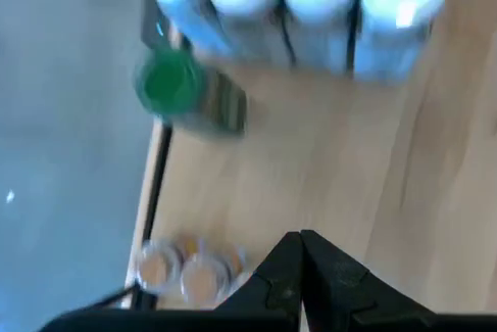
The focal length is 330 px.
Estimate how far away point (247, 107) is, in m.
0.292
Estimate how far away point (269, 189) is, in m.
0.292
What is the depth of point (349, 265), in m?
0.077
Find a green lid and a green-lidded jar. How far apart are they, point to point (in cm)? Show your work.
Green lid: pixel (170, 82), depth ≈ 19.5 cm
Green-lidded jar: pixel (189, 93), depth ≈ 19.5 cm
Gap in the image plane ≈ 1.3 cm
Depth gap = 19.5 - 19.5 = 0.0 cm
Straight-line distance = √(gap in the image plane² + depth gap²) = √(1.3² + 0.0²) = 1.3 cm
